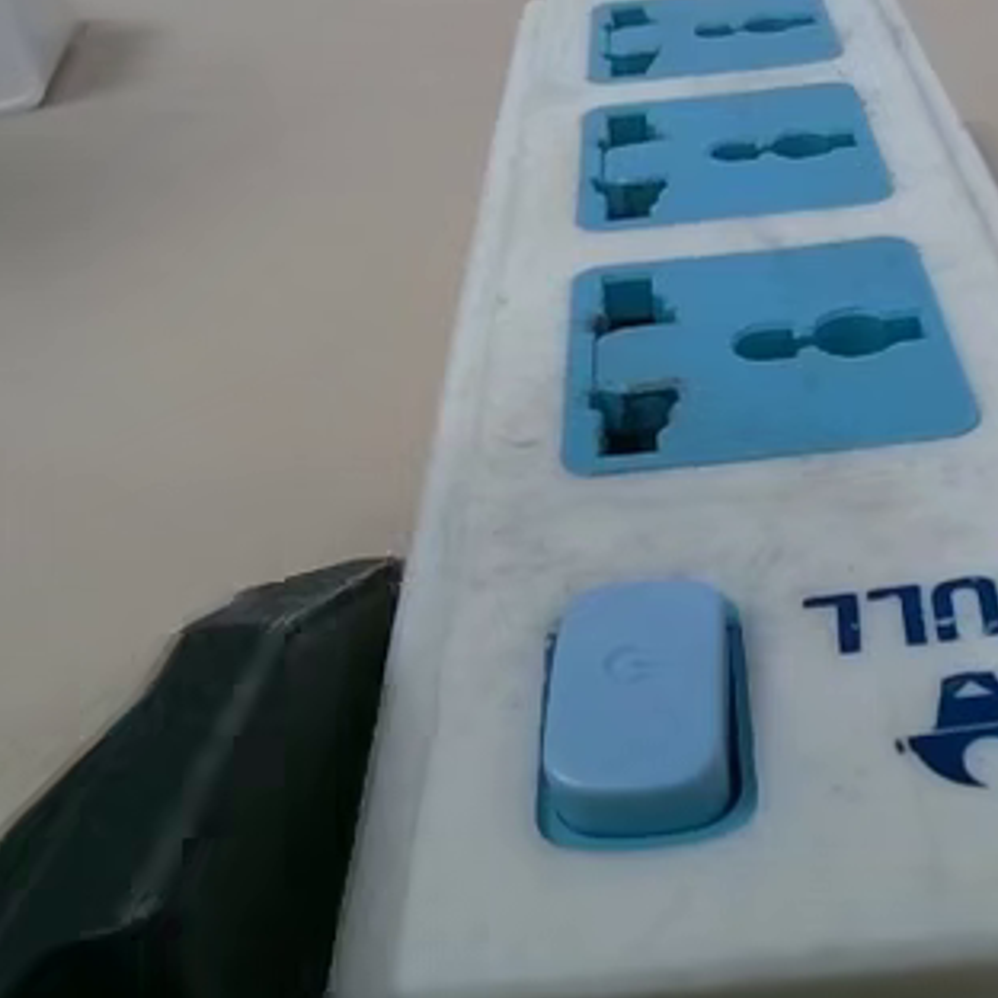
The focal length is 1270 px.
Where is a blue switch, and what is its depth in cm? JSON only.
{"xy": [641, 702], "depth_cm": 7.0}
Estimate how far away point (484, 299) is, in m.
0.115
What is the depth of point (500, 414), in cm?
10.0
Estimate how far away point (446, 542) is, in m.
0.088
